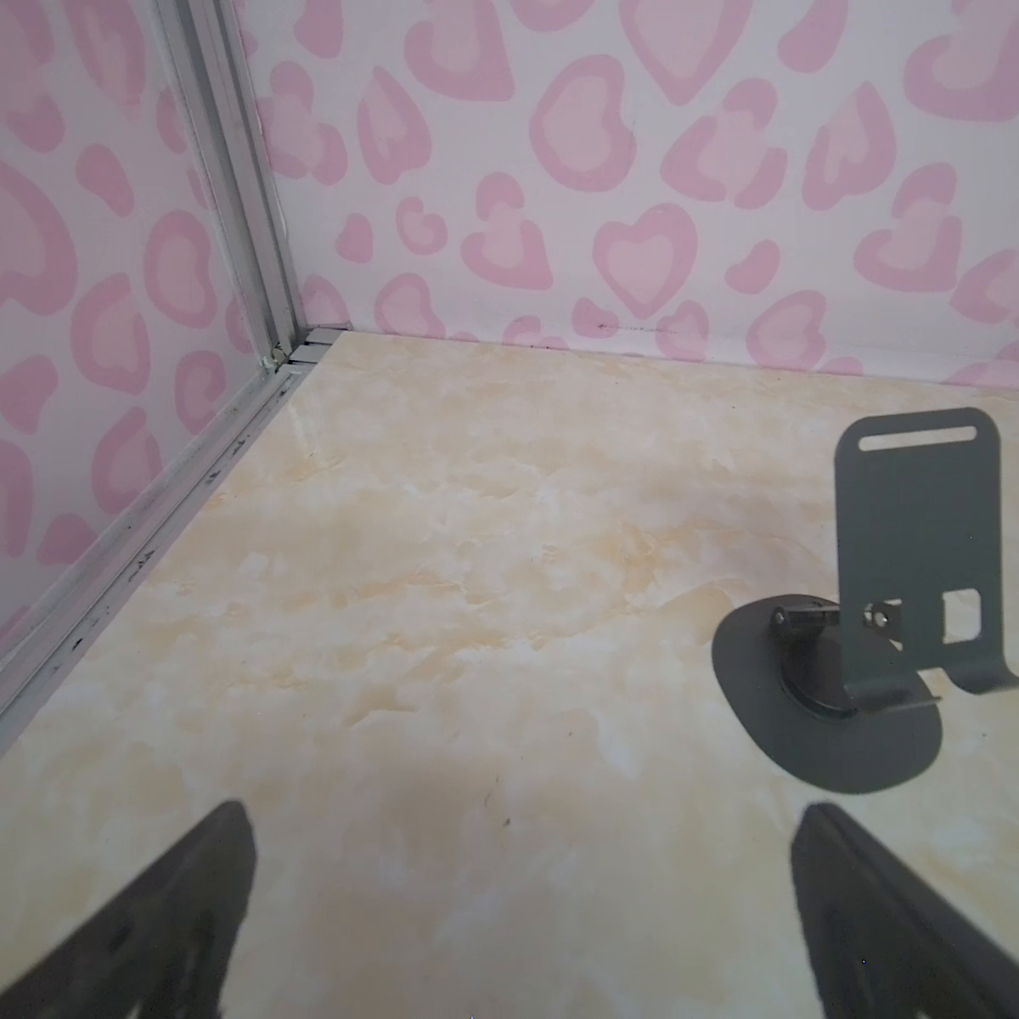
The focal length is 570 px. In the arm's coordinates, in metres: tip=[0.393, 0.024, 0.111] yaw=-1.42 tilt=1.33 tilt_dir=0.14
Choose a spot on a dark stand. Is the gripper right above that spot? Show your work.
Dark stand: at (910, 566)
Where the gripper would land: (510, 1002)
Gap right in the picture ~ 0.124 m
Gap up in the picture ~ 0.083 m
Picture right, in the arm's axes = (cos(yaw), sin(yaw)) = (cos(-1.42), sin(-1.42)) = (0.150, -0.989)
Picture up, in the arm's axes = (-sin(yaw), cos(yaw)) = (0.989, 0.150)
Move = gap right * picture right + gap up * picture up = 0.124 * (0.150, -0.989) + 0.083 * (0.989, 0.150) = (0.101, -0.110) m
Target = tip + move = (0.393, 0.024) + (0.101, -0.110) = (0.494, -0.086) m
Length of the move = sqrt(0.101**2 + (-0.110)**2) = 0.149 m
Lined up (within 0.02 m)? 0.149 >= 0.02, so no
